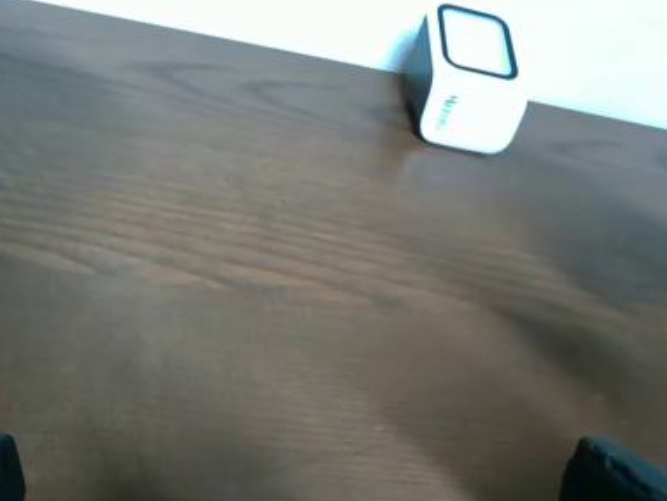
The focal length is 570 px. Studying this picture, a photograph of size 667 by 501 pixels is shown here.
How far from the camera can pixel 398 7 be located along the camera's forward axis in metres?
0.56

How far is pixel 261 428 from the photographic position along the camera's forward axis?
258 millimetres

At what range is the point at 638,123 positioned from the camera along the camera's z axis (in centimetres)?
69.2

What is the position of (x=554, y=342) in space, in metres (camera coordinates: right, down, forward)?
(0.137, 0.058, 0.365)

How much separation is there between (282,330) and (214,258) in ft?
0.20

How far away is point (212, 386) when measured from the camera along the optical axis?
0.27 meters

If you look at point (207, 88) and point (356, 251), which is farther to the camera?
point (207, 88)

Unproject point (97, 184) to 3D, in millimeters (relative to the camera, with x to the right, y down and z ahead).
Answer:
(-148, -41, 347)

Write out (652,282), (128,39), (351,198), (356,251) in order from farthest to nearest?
1. (128,39)
2. (652,282)
3. (351,198)
4. (356,251)

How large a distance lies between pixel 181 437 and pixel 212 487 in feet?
0.09

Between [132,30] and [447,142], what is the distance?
30.5 cm

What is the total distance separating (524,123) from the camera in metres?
0.61

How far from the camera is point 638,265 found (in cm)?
46.7

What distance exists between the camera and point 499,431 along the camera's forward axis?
11.78 inches

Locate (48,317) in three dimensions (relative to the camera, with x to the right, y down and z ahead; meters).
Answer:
(-0.139, 0.033, 0.266)

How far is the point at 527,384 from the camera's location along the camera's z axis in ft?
1.09

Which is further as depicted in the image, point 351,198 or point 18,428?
point 351,198

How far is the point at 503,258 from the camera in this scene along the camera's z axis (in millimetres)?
417

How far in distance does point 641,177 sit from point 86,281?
537mm

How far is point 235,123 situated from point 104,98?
0.10 metres

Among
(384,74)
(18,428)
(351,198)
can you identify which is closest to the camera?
(18,428)

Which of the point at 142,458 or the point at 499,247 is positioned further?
the point at 499,247

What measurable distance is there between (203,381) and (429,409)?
0.384 feet
